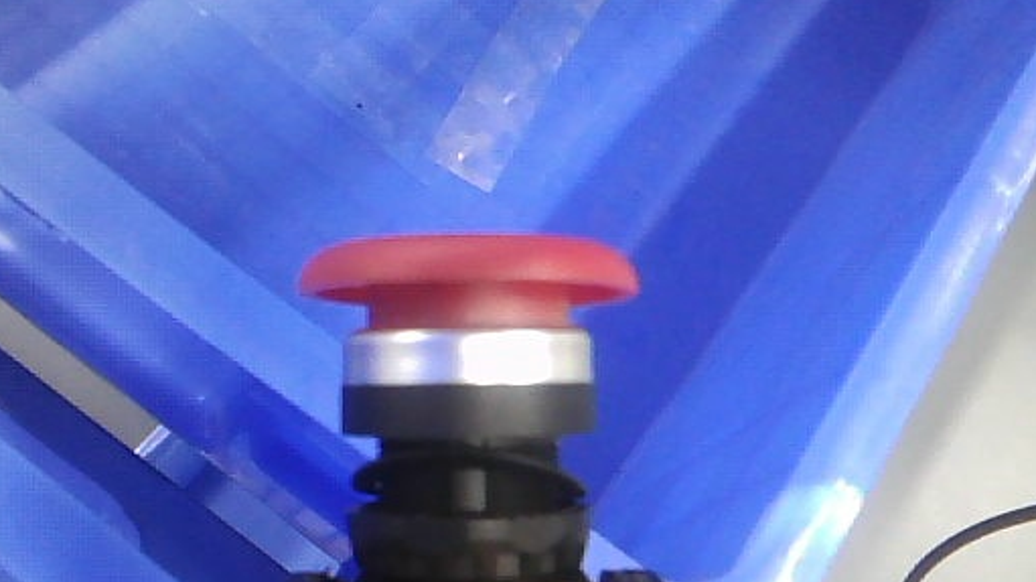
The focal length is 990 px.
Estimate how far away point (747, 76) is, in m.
0.471
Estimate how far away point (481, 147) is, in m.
0.416
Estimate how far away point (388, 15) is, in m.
0.423
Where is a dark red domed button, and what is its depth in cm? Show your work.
Pixel: (416, 280)
Edge pixels: (299, 283), (637, 279)
Span in the image = √((637 − 299)² + (283 − 279)²) = 338 px
Real span ≈ 3.8 cm
Depth = focal length × real span / span in the image = 990 × 3.8 / 338 = 11.1 cm
